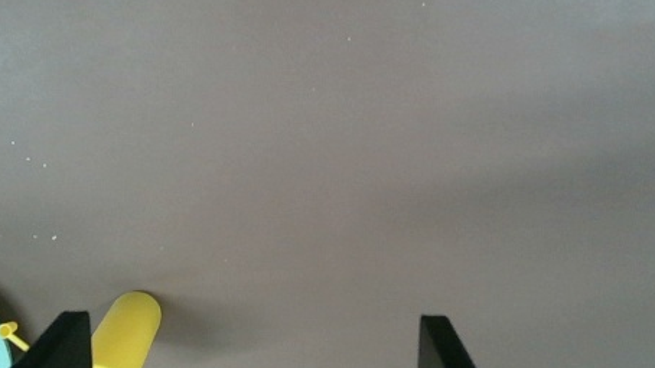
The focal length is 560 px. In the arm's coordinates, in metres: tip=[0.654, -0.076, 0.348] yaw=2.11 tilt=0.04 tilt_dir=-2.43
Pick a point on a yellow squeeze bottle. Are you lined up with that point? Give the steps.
Yellow squeeze bottle: at (123, 338)
Where the gripper would land: (285, 160)
Gap right in the image ~ -0.131 m
Gap up in the image ~ -0.130 m
Image right, in the arm's axes = (cos(yaw), sin(yaw)) = (cos(2.11), sin(2.11)) = (-0.513, 0.858)
Image up, in the arm's axes = (-sin(yaw), cos(yaw)) = (-0.858, -0.513)
Move = gap right * image right + gap up * image up = -0.131 * (-0.513, 0.858) + (-0.130) * (-0.858, -0.513) = (0.179, -0.046) m
Target = tip + move = (0.654, -0.076) + (0.179, -0.046) = (0.833, -0.122) m
Distance to move = sqrt(0.179**2 + (-0.046)**2) = 0.185 m
Lined up (within 0.02 m)? 0.185 >= 0.02, so no
